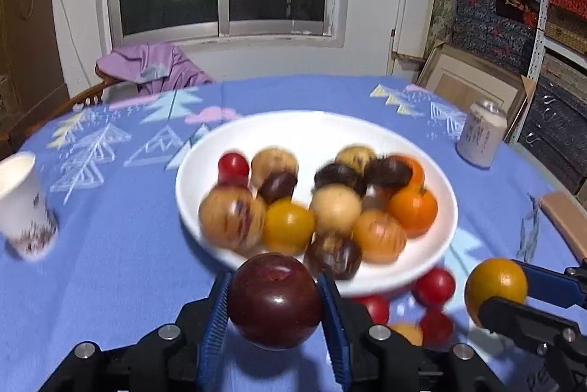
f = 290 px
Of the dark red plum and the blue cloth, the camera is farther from the blue cloth.
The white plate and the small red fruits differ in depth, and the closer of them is the small red fruits.
